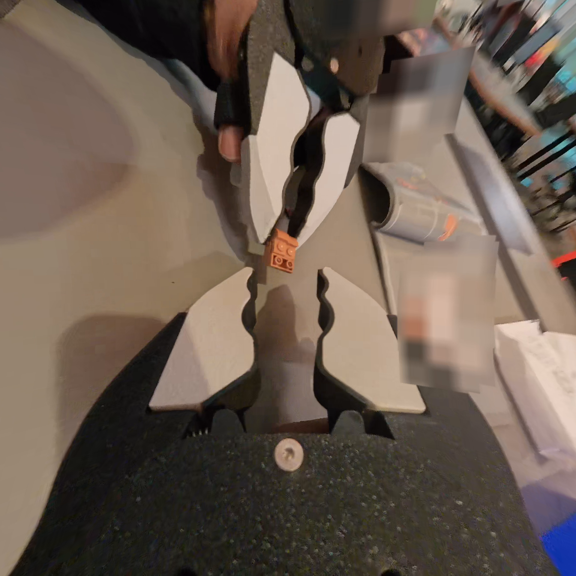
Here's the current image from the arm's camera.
Operator: Estimate the camera's range to the spot at (499, 127). In millimetres, please.
Robot: 2051 millimeters, roughly.
Operator: Looking at this photo, is the spot at (378, 292) or the brick assembly at (280, 253) farther from where the picture was taken?
Robot: The spot at (378, 292), by depth.
Operator: Who is nearer to the camera, the spot at (286, 329) or the spot at (517, 112)?
Robot: The spot at (286, 329) is in front.
Operator: The spot at (94, 300) is less than 300 millimeters from camera, true?
Robot: yes
Operator: how far away is the spot at (286, 329) from the brick assembly at (280, 253)
In millimetres, please.
Robot: Somewhere around 58 millimeters.
Operator: Need the closer of the spot at (229, 190) and the spot at (289, 4) to the camera.
Robot: The spot at (289, 4) is closer.
